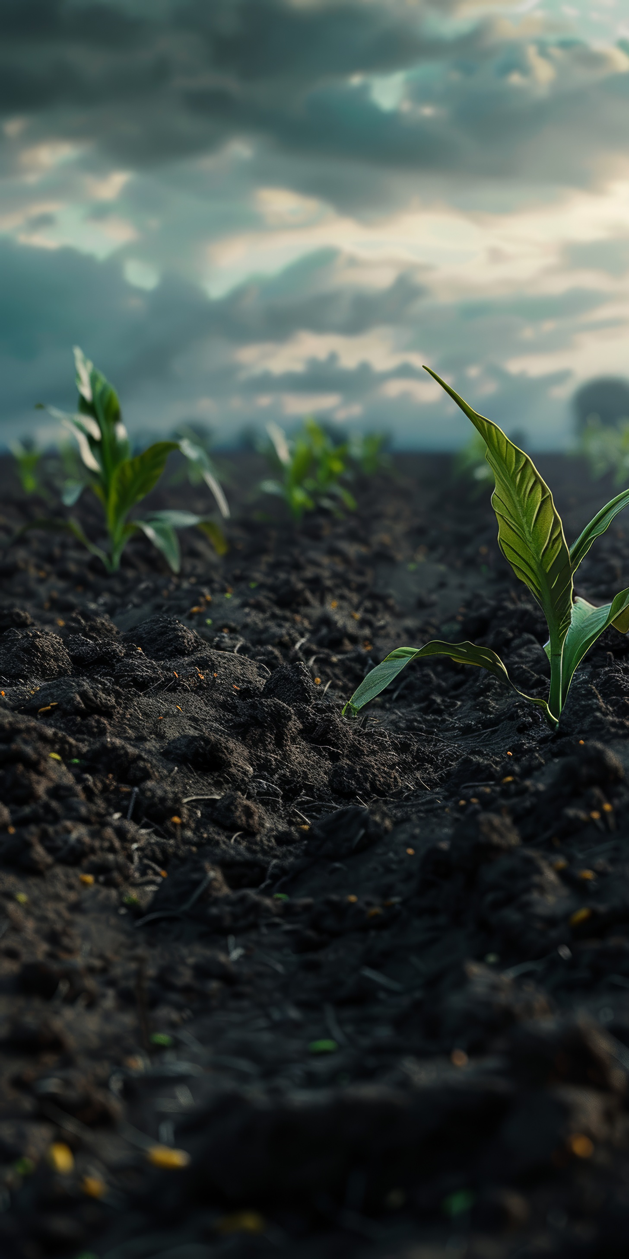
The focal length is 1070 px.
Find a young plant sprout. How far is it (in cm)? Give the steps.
Position in the image: (125, 475)
Opposite edges: (74, 349), (178, 570)
Apparent size = √((178 − 74)² + (570 − 349)²) = 244 px
Physical size ≈ 20.4 cm
Distance from the camera = focal length × physical size / apparent size = 1070 × 20.4 / 244 = 89.5 cm
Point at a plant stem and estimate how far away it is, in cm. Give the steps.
Position in the image: (555, 681)
Opposite edges: (555, 643), (555, 720)
Apparent size = 720 − 643 = 77 px
Physical size ≈ 4.0 cm
Distance from the camera = focal length × physical size / apparent size = 1070 × 4.0 / 77 = 55.6 cm
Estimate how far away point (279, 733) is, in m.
0.574
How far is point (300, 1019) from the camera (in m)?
0.387
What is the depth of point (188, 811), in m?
0.496
